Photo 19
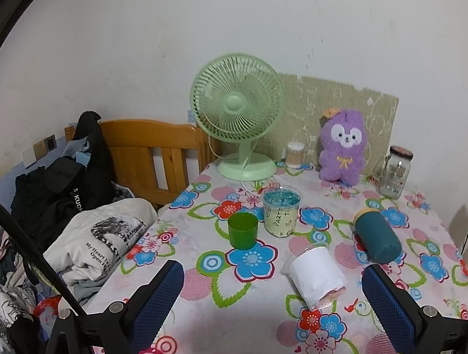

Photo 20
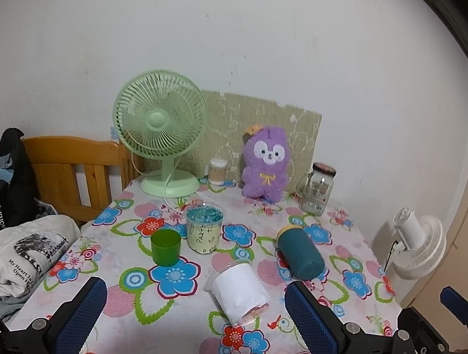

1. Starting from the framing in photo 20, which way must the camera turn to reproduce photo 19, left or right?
left
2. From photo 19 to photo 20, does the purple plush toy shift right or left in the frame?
left
